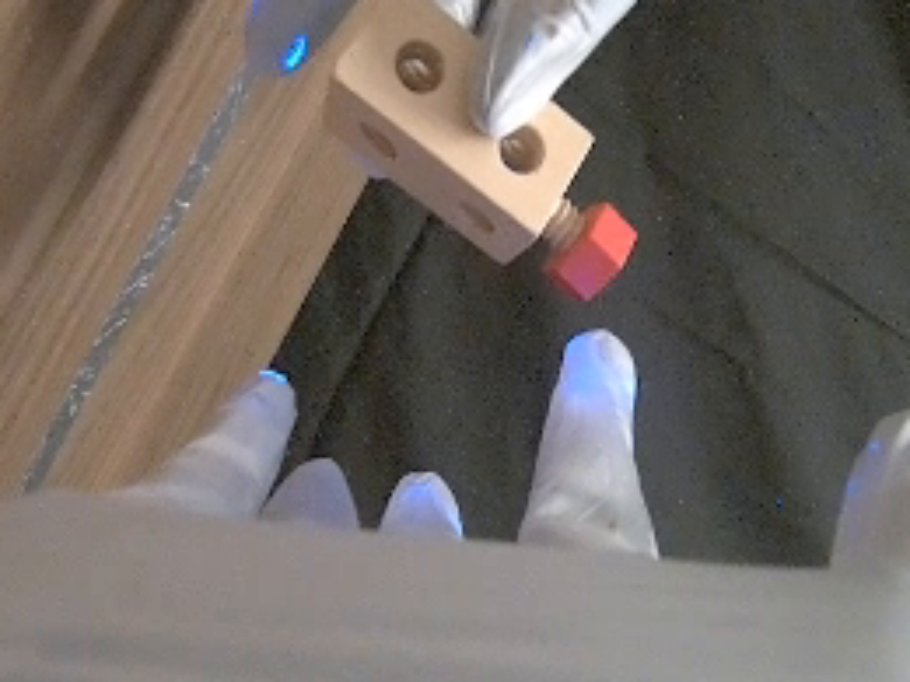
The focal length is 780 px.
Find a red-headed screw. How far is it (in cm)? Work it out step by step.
Pixel: (582, 250)
Endpoints: (556, 218), (615, 277)
Span in pixels = sqrt((615 - 556)^2 + (277 - 218)^2) = 83 px
Real span: about 2.0 cm
Distance = focal length * real span / span in pixels = 780 * 2.0 / 83 = 18.8 cm
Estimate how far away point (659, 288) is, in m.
0.621
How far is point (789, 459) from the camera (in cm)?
62.9
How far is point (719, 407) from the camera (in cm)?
62.5
